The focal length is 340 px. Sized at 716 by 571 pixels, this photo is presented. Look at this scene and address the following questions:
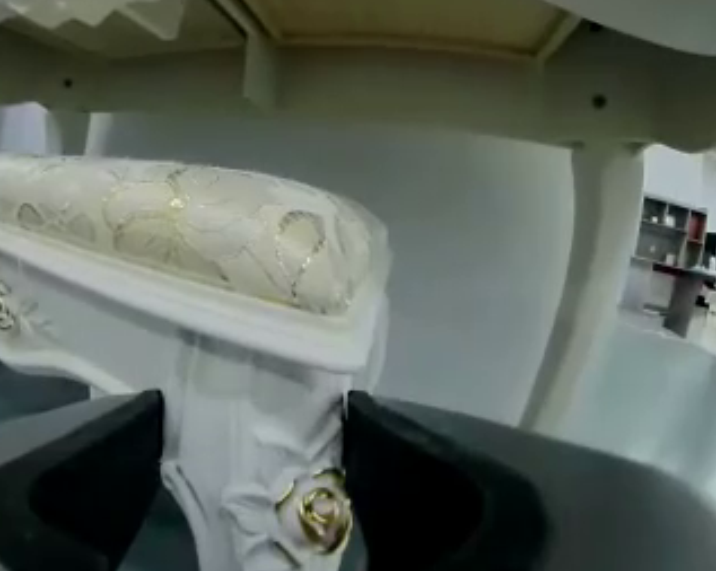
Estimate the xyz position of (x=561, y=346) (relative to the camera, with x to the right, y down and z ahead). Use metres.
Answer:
(0.262, 0.081, 0.441)

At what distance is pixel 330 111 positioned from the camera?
1.339 feet

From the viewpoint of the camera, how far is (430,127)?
0.455 metres

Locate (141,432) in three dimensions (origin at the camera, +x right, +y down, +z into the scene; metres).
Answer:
(-0.052, 0.040, 0.074)

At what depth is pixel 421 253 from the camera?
509 millimetres

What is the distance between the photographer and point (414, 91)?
38.6cm

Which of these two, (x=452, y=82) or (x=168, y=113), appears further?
(x=168, y=113)

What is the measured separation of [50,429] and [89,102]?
2.182 ft

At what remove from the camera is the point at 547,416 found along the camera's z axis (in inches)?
17.87

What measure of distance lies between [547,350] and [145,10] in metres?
0.574

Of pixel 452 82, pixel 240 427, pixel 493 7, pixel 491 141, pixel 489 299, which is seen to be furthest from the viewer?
pixel 489 299

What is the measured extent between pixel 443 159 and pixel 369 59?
171 mm

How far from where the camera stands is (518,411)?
0.541 meters

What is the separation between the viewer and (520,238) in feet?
1.587

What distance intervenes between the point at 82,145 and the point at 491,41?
28.10 inches

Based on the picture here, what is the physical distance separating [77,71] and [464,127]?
0.647m

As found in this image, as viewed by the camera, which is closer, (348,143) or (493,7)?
(493,7)

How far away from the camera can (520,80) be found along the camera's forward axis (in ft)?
1.205

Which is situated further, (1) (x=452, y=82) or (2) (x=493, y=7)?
(1) (x=452, y=82)

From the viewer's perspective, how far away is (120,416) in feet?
0.223

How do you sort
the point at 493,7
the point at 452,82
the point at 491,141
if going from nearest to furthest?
1. the point at 493,7
2. the point at 452,82
3. the point at 491,141

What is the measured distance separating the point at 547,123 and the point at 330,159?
292 mm

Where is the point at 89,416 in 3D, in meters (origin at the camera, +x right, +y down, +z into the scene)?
(-0.059, 0.033, 0.062)
